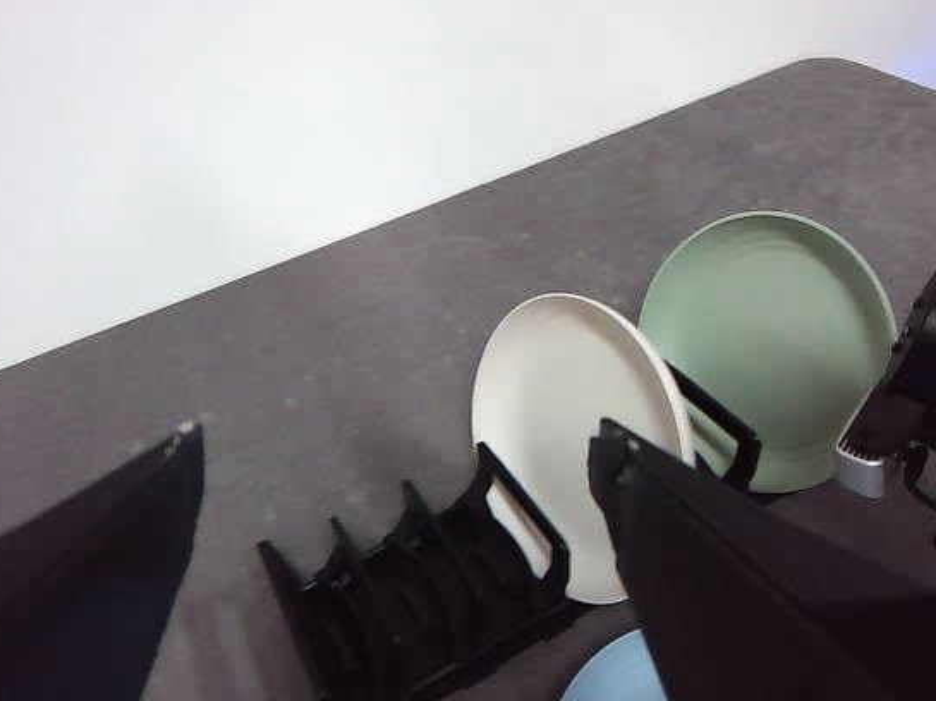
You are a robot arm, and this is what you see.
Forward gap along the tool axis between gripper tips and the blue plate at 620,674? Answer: 259 mm
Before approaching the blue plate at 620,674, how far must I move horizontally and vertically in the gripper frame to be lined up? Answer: right 138 mm / down 324 mm
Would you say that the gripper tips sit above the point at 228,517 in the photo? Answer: yes
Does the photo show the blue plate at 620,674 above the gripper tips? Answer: no
